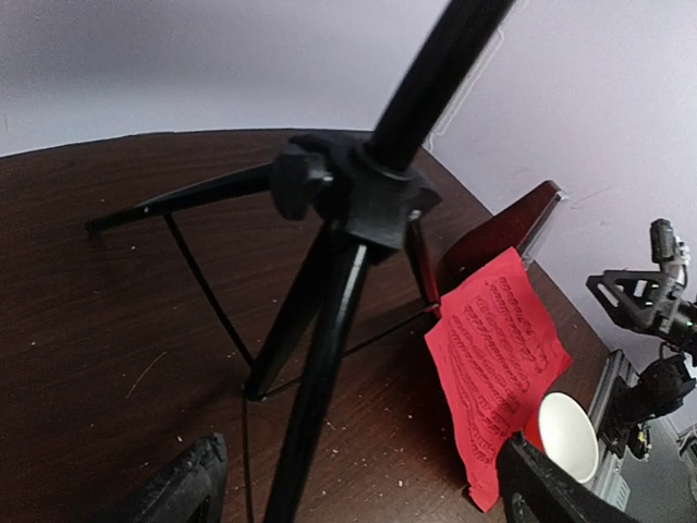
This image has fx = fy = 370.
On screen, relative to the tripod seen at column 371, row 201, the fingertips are lower.
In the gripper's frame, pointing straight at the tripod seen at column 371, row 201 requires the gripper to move up.
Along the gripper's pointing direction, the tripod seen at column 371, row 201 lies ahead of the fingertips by 58 millimeters.
